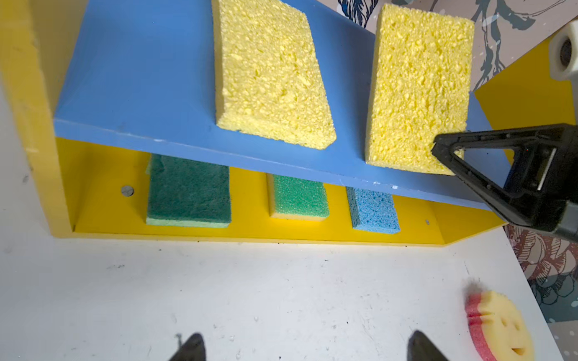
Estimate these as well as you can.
Need depth of the blue sponge seen at (x=373, y=208) from the camera. Answer in centimeters.
37.9 cm
Need depth of the dark green sponge seen at (x=188, y=190) from the camera. Answer in centimeters.
25.9 cm
Need depth of pixel (x=460, y=108) from the camera. Answer in centimeters.
20.9 cm
Need depth of pixel (x=443, y=45) from the camera. Answer in centimeters.
21.3 cm
Need depth of pixel (x=75, y=102) from the camera. Answer in centimeters.
13.0 cm
Need depth of pixel (x=270, y=96) from the camera. Answer in centimeters.
17.2 cm
What's the range from the camera to pixel (x=49, y=98)? Answer in centimeters.
11.4 cm
